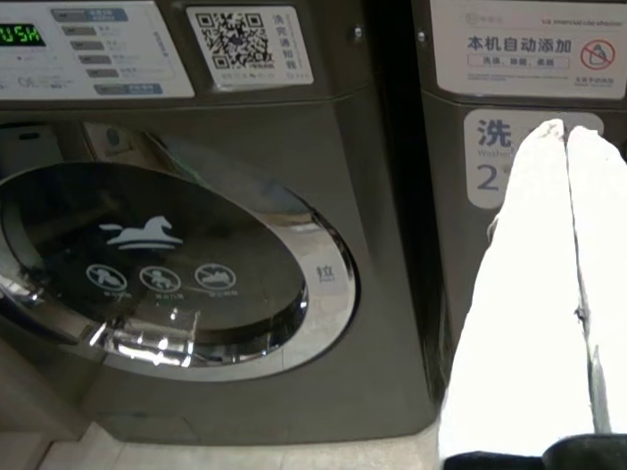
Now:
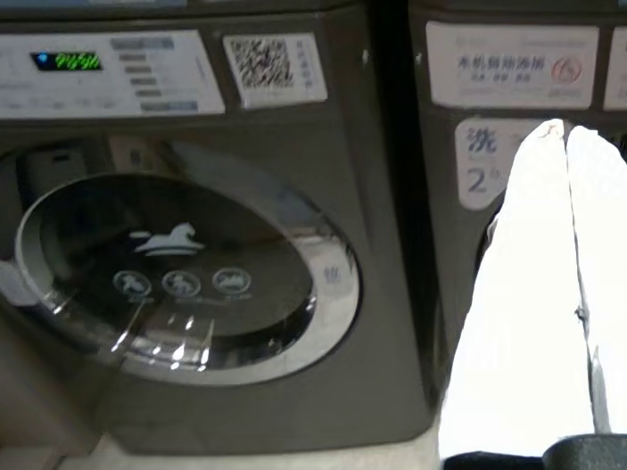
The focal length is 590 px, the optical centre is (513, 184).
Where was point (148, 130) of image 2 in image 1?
[107, 115]
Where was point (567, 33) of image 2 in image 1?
[600, 10]
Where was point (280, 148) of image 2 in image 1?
[261, 137]
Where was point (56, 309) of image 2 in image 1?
[27, 301]
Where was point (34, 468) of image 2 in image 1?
[24, 452]
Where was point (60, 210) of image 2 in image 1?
[23, 195]
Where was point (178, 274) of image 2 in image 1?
[156, 269]
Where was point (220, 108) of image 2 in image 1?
[189, 91]
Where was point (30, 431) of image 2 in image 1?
[17, 415]
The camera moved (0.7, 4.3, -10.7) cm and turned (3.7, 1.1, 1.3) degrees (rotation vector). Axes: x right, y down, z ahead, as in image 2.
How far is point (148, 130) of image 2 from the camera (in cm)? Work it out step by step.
Match in image 1: (107, 115)
Lens distortion: too large to triangulate
Estimated depth: about 71.5 cm
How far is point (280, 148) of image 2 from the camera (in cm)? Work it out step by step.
Match in image 1: (261, 137)
Lens distortion: small
Without the rotation = (261, 137) rotated by (-3.7, -1.1, -1.3) degrees = (248, 181)
Parallax in y = 181 - 148 = 33 px
Pixels from centre = 181 - 184 = -3 px
Depth = (focal length * move down - pixels from centre * move ahead) / parallax = (590 * 4.3 - (-3) * (-10.7)) / 33 = (2537 - 32.1) / 33 = 2504.9 / 33 = 75.9 cm
